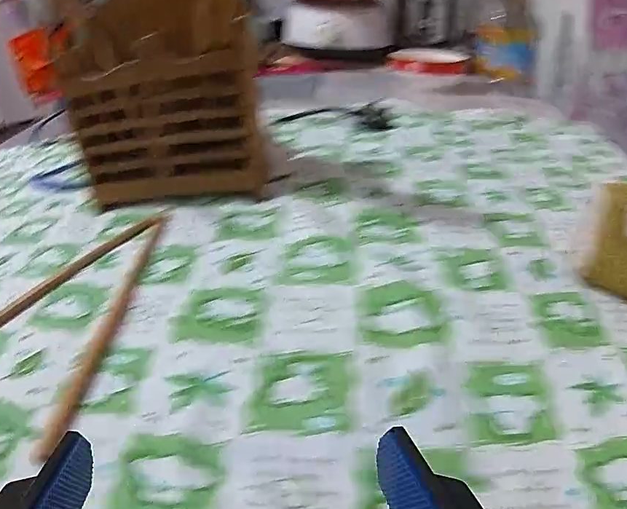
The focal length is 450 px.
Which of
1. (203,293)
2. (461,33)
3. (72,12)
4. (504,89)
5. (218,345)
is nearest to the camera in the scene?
(218,345)

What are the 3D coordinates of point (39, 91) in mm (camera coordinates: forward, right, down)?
(1768, -1259, -842)

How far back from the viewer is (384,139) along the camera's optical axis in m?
0.445

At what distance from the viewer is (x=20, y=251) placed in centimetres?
29.1

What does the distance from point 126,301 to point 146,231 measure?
8.3cm

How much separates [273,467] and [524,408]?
0.356 feet

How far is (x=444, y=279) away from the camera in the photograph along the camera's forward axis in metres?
0.243

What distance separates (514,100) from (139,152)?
590 millimetres

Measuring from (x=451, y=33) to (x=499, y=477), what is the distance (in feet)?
2.808

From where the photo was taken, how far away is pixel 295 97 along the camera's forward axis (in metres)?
0.660

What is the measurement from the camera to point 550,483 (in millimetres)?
137

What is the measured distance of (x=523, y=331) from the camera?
206 millimetres

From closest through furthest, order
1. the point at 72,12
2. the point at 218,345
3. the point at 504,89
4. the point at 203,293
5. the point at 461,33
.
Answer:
the point at 218,345
the point at 203,293
the point at 72,12
the point at 504,89
the point at 461,33

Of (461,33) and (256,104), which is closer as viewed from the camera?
(256,104)

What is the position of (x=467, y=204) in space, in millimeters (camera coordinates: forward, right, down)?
(319, 115, -39)

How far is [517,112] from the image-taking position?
556mm

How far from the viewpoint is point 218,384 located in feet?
0.603

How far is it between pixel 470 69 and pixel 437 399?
0.711 meters

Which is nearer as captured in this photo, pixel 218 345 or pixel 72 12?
pixel 218 345

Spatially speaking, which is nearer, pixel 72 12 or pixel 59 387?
pixel 59 387

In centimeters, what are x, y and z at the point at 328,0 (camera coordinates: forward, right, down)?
(78.0, 4.8, -49.9)

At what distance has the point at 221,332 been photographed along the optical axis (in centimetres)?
21.2

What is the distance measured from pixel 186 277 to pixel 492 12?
2.381 feet
